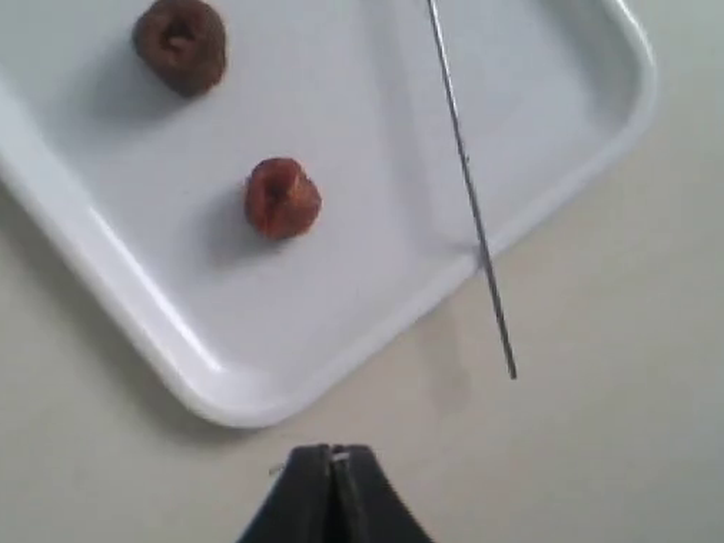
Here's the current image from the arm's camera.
If the wrist turned the camera toward the white tray at x=128, y=172, would it be turning left or right? -> left
To spot the white tray at x=128, y=172 near the beginning of an edge-to-edge sweep of the photo, should the sweep begin at the right or left edge? -> left
